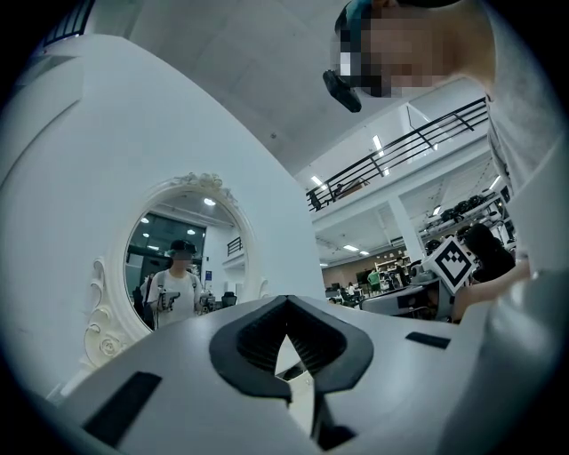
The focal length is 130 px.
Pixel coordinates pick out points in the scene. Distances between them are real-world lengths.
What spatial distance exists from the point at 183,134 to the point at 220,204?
0.46 m

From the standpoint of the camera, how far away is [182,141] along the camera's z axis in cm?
51.0

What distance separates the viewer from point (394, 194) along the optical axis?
2.20m

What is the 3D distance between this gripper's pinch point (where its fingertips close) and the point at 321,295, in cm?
94.5

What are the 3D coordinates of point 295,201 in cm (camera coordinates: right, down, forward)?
(10.5, -23.9, 115.1)

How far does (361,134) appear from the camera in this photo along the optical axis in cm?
340.4

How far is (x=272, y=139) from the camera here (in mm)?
3884

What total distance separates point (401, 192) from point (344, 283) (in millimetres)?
5239

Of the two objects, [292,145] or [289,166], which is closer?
[292,145]

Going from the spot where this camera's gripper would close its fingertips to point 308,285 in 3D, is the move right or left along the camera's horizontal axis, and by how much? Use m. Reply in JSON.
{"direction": "right", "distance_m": 0.158}

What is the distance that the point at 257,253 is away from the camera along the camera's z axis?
1.975ft

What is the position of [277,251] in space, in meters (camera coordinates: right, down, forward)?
(-0.032, 0.129, 0.730)

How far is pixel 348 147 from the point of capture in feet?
12.53

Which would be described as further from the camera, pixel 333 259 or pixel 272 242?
pixel 333 259

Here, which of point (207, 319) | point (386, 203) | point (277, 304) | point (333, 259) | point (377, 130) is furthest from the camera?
point (333, 259)

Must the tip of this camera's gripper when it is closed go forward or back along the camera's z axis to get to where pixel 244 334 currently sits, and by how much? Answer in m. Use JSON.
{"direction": "back", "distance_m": 0.050}

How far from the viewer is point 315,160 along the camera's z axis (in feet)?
14.32

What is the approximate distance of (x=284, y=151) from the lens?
4.23 metres

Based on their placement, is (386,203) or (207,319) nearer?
(207,319)

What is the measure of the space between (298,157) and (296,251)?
4446 mm

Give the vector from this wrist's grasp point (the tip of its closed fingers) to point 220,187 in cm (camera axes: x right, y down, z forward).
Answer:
(-28.9, -24.0, 44.7)

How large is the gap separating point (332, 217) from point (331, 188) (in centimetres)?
93.9

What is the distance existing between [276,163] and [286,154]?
372.4 centimetres

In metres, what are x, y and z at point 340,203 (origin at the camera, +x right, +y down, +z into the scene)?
(1.324, -0.600, 2.982)

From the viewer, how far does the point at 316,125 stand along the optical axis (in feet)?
11.36

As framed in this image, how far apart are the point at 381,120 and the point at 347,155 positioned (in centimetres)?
161.5

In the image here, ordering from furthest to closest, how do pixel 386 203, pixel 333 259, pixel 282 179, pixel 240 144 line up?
pixel 333 259
pixel 386 203
pixel 282 179
pixel 240 144
